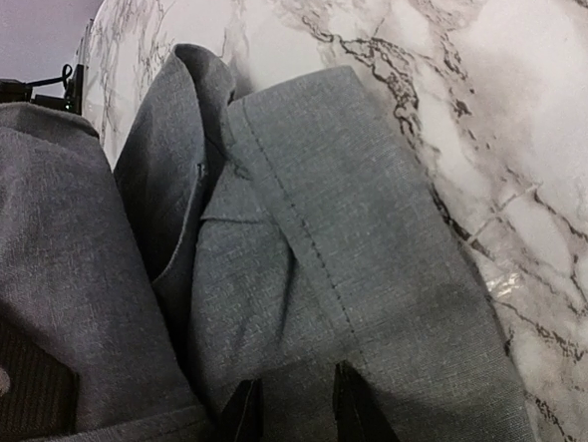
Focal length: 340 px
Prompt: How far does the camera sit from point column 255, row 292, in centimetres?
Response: The camera is 9.6 cm from point column 255, row 292.

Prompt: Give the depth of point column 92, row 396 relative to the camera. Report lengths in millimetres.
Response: The camera is 61 mm from point column 92, row 396.

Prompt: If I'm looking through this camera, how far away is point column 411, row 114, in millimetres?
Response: That's 87 mm.

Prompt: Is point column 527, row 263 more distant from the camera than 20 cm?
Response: No.

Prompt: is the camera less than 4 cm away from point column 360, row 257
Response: No.

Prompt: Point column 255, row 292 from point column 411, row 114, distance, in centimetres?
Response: Around 6.6 cm, point to point.

